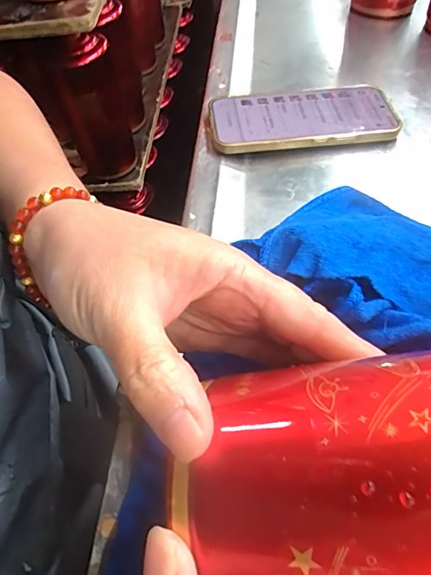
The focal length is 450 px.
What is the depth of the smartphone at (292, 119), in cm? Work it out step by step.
Edge pixels: (208, 127), (394, 111)
Actual size parallel to the image plane ≈ 16.5 cm
Size in pixels = √((394 - 208)² + (127 - 111)²) = 187 px
Distance = focal length · actual size / size in pixels = 450 · 16.5 / 187 = 39.7 cm
